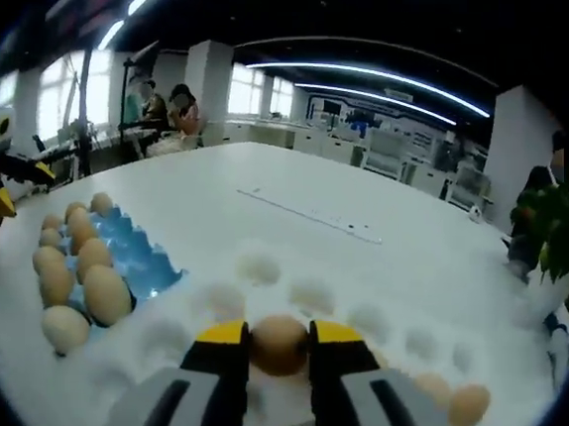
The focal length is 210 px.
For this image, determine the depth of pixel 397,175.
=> 211.1 cm.
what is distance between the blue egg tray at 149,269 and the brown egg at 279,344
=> 14.3 cm.
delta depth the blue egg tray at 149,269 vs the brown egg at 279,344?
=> 6.9 cm.
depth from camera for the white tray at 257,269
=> 17.9 cm.
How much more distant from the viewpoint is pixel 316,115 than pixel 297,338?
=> 618.7 cm.
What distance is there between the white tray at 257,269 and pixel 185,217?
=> 17.9 cm.
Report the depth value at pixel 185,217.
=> 29.6 cm.
